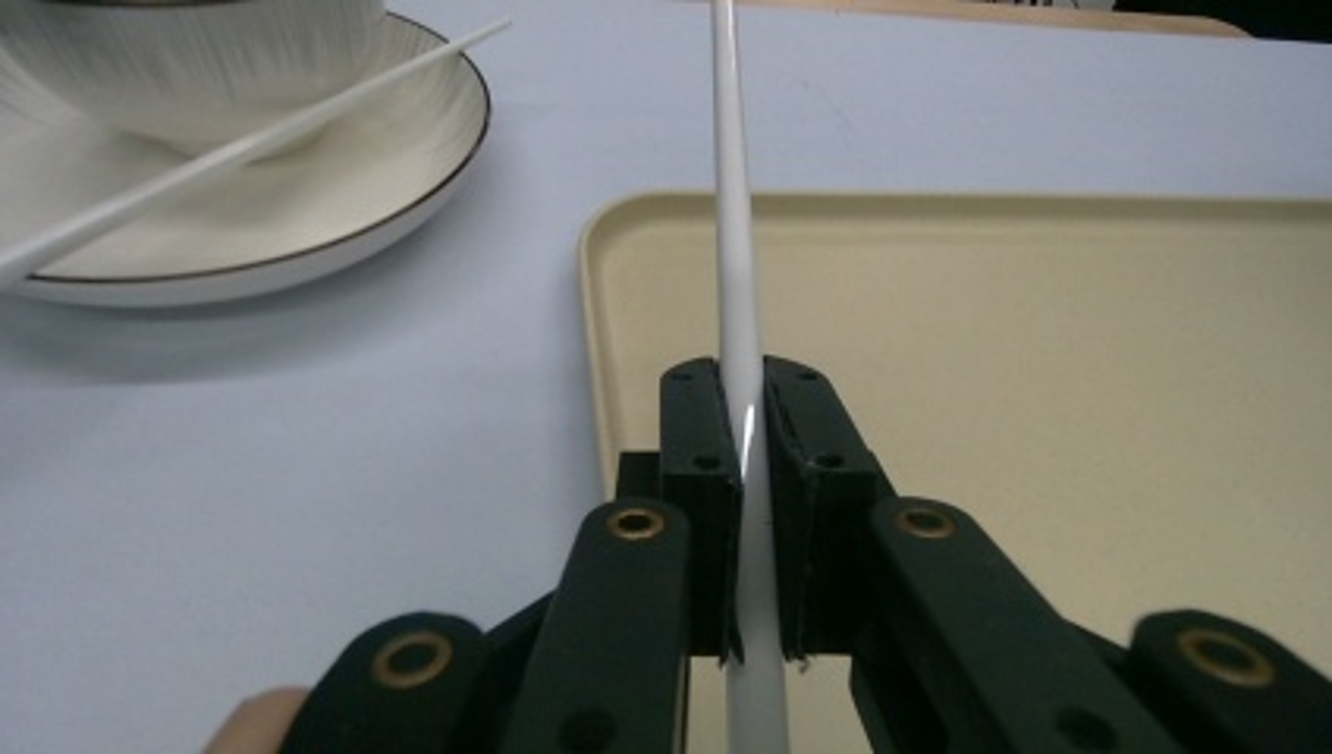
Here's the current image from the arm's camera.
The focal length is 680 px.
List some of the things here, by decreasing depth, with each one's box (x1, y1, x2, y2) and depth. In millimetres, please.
- white saucer: [0, 16, 490, 308]; 246 mm
- beige tray: [581, 195, 1332, 672]; 226 mm
- white cup: [0, 0, 386, 154]; 191 mm

